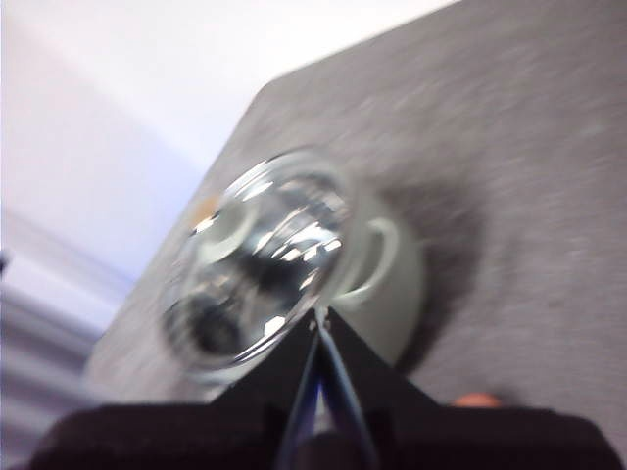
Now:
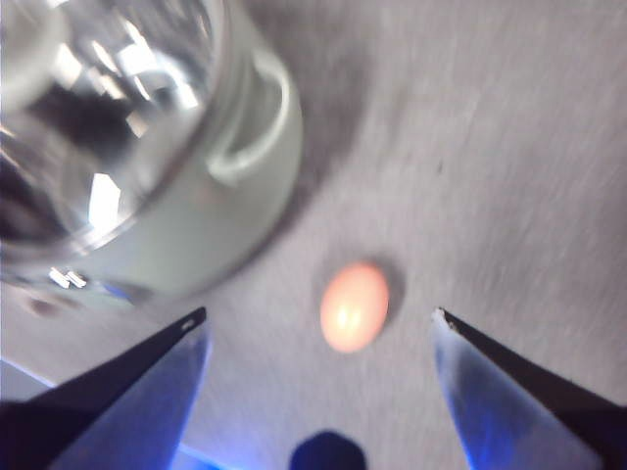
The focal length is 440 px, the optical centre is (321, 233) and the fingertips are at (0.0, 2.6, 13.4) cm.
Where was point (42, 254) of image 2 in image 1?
[229, 358]
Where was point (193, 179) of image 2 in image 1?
[325, 303]
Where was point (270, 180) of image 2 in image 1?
[391, 311]
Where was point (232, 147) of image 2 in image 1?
[355, 282]
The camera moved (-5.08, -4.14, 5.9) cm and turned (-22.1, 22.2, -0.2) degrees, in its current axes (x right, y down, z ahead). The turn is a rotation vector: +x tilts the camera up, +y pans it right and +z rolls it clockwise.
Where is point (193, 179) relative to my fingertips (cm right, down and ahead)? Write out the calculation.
Same point in image 1: (325, 303)
Lens distortion: small
Without the rotation = (325, 303) rotated by (22.1, -22.2, 0.2) degrees = (143, 127)
Disparity in y = 127 - 179 = -52 px
Pixels from centre = 127 - 233 = -106 px
Depth = (focal length · move down - pixels from centre · move ahead) / disparity = (440 · (-4.14) - (-106) · 5.9) / (-52) = (-1821.6 - (-625.4)) / (-52) = -1196.2 / (-52) = 23.0 cm
Right of the camera = (x - centre x) · depth / focal length = (193 - 321) · 23.0 / 440 = -6.7 cm
Down from the camera = (y - centre y) · depth / focal length = (179 - 233) · 23.0 / 440 = -2.8 cm
Offset = (right, down, depth) - fingertips = (-6.7, -2.8, 23.0) - (0.0, 2.6, 13.4) = (-6.7, -5.4, 9.6) cm
Between the fingers? no
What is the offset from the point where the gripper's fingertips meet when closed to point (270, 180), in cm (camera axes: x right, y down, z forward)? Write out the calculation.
Same point in image 1: (391, 311)
Lens distortion: small
Without the rotation = (391, 311) rotated by (22.1, -22.2, 0.2) degrees = (216, 137)
Disparity in x = 216 - 270 = -54 px
Pixels from centre = 216 - 321 = -105 px
Depth = (focal length · move right - pixels from centre · move ahead) / disparity = (440 · (-5.08) - (-105) · 5.9) / (-54) = (-2235.2 - (-619.5)) / (-54) = -1615.7 / (-54) = 29.9 cm
Right of the camera = (x - centre x) · depth / focal length = (270 - 321) · 29.9 / 440 = -3.5 cm
Down from the camera = (y - centre y) · depth / focal length = (180 - 233) · 29.9 / 440 = -3.6 cm
Offset = (right, down, depth) - fingertips = (-3.5, -3.6, 29.9) - (0.0, 2.6, 13.4) = (-3.5, -6.2, 16.5) cm
Between the fingers? no
